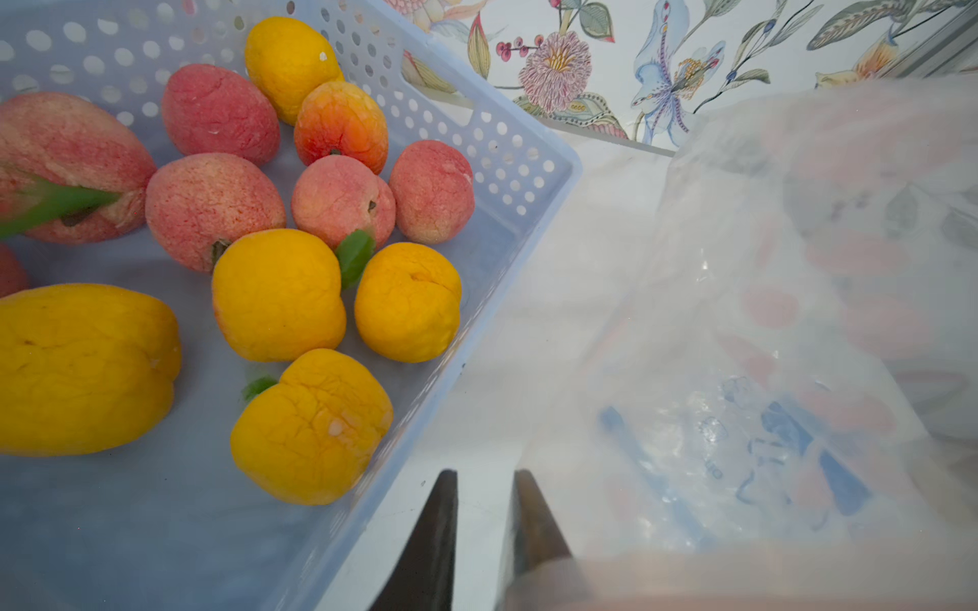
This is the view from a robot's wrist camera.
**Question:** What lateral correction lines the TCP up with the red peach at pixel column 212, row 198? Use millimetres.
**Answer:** left: 134 mm

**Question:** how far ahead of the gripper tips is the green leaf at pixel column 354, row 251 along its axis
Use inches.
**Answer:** roughly 4.7 in

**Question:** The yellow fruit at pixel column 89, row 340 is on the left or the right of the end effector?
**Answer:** left

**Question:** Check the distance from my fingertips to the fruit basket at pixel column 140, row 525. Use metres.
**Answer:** roughly 0.164 m

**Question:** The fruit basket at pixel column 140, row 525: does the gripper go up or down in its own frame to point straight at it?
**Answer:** down

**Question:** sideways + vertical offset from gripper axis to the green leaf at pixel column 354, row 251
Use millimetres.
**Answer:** left: 72 mm / up: 23 mm

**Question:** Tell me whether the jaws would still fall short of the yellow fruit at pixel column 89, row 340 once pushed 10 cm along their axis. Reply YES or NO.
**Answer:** NO

